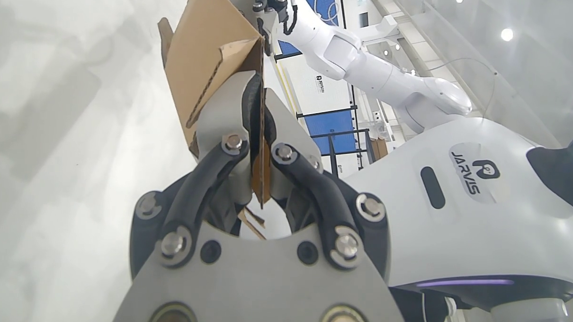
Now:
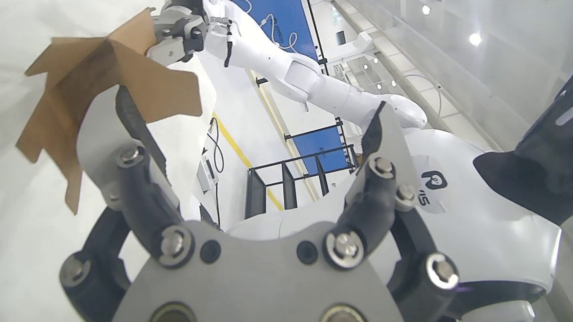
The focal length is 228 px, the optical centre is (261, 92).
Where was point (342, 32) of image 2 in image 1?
[365, 14]
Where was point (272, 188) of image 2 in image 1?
hidden
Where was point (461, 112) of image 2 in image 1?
[480, 109]
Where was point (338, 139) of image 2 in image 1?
[350, 123]
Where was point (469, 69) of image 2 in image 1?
[495, 66]
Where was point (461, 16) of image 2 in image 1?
[496, 8]
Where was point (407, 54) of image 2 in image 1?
[432, 43]
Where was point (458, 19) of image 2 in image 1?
[492, 11]
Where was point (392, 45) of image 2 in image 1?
[417, 32]
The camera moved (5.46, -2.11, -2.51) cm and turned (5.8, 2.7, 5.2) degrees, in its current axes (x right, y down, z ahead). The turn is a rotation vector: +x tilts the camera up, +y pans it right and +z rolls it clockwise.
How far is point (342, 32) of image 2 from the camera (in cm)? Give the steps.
In image 1: (365, 14)
Lens distortion: small
Corrected for the turn = (365, 14) rotated by (-5.8, -2.7, -5.2) degrees = (343, 32)
Parallax in x = 343 - 342 = 1 px, too small to triangulate
Estimated depth ≈ 600.7 cm
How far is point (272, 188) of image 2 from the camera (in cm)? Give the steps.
In image 1: hidden, so can't triangulate
Estimated depth ≈ 272.7 cm
